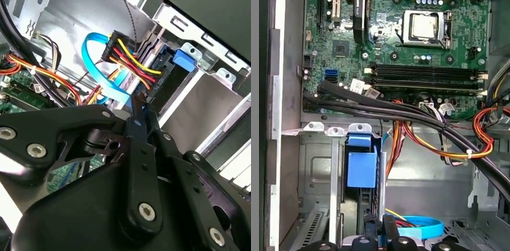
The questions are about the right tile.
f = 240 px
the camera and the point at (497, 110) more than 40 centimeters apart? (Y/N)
N.
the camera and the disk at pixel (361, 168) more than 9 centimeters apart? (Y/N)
Y.
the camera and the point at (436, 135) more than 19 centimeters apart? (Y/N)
Y.
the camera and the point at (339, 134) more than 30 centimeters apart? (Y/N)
N.
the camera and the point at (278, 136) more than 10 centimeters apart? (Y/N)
Y.
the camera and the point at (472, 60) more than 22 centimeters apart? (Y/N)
Y.
